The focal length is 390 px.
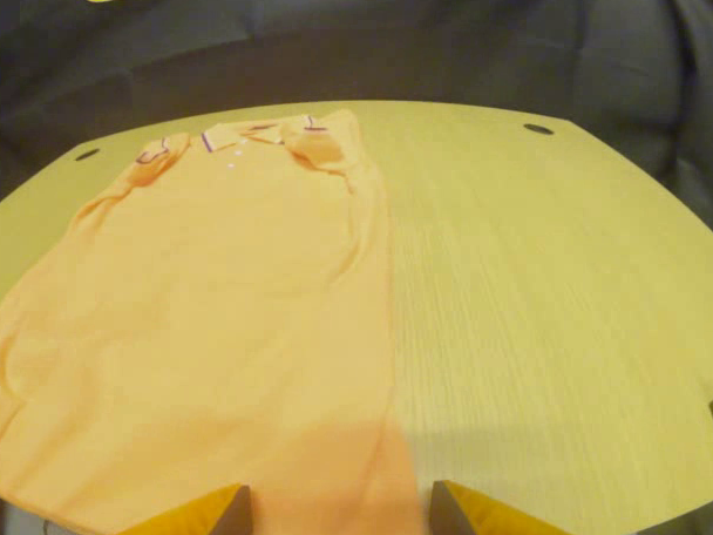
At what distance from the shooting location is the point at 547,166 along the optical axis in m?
0.421

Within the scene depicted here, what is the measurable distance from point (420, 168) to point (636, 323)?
0.274m

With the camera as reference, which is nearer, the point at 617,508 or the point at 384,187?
the point at 617,508

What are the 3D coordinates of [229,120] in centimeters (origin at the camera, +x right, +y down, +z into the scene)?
(-22.5, -31.7, 61.6)

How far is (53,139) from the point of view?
66.4 cm

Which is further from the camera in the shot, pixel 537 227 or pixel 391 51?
pixel 391 51

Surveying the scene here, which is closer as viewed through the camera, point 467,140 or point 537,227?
point 537,227

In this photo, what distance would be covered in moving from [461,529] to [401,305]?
151mm

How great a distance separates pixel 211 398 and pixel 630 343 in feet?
0.851

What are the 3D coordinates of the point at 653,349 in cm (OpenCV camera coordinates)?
(20.5, 5.1, 19.1)

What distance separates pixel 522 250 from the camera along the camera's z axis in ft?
0.892

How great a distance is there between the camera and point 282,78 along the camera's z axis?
2.155ft

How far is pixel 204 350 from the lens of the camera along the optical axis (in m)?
0.192

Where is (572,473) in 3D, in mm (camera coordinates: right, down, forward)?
(107, 105, 131)

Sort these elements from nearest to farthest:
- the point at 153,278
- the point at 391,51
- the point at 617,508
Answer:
the point at 617,508 < the point at 153,278 < the point at 391,51

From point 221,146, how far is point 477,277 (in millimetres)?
399

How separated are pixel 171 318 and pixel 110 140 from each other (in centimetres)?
69.3

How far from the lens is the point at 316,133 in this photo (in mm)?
357

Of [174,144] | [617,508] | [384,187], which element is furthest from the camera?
[174,144]

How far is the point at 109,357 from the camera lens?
185mm

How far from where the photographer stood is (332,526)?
0.116 metres

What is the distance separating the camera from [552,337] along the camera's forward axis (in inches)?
7.95

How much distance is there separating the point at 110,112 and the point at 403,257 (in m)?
0.819
